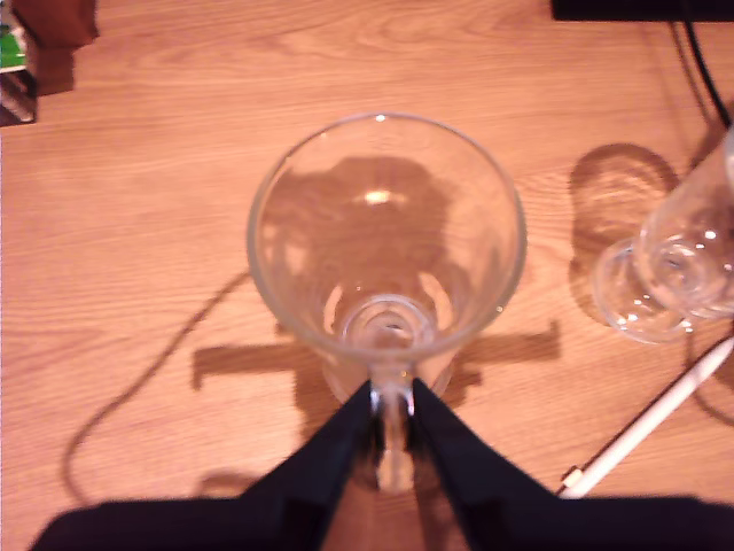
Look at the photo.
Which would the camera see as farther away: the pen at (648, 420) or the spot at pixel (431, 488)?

The pen at (648, 420)

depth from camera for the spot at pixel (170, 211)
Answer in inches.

11.6 inches

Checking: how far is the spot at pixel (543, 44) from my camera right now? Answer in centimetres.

32.9 centimetres

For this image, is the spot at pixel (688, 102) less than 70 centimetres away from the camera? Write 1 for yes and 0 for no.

1

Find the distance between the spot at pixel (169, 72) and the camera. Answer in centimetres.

31.5 centimetres

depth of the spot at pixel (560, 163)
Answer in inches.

12.2 inches

